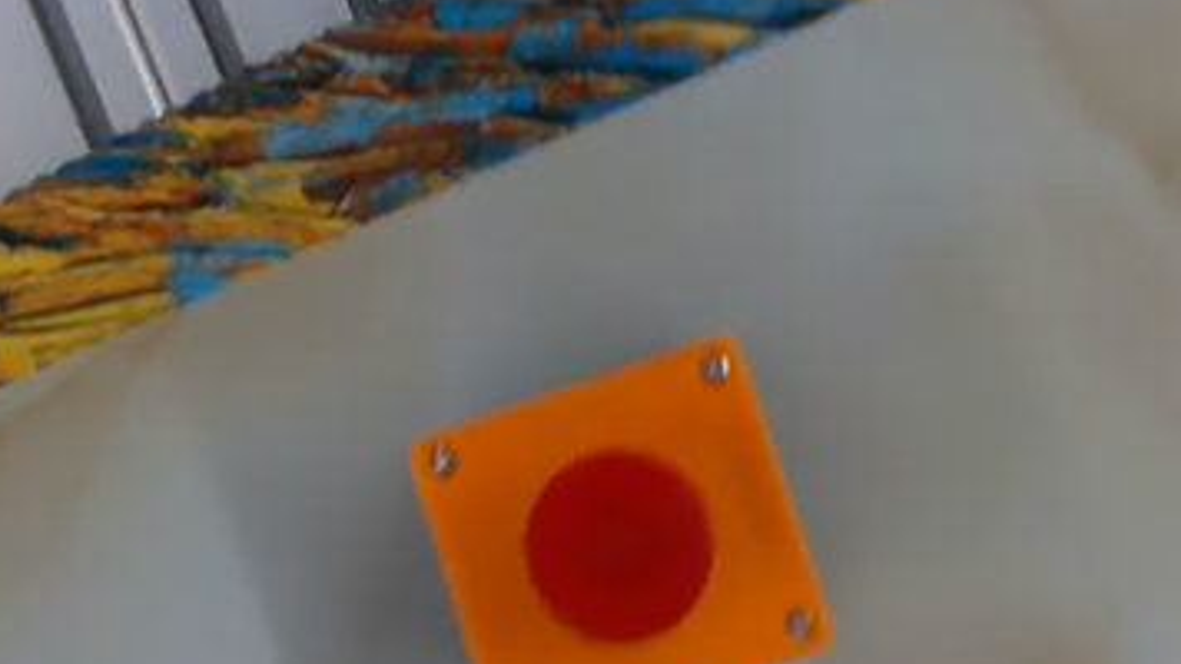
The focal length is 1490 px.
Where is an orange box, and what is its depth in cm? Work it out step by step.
Position in the image: (612, 516)
Endpoints: (455, 600), (786, 490)
Apparent size = sqrt((786 - 455)**2 + (600 - 490)**2) = 349 px
Actual size ~ 7.8 cm
Distance from the camera = focal length * actual size / apparent size = 1490 * 7.8 / 349 = 33.3 cm
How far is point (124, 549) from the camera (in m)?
0.40
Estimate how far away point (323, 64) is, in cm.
40.5
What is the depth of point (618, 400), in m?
0.34
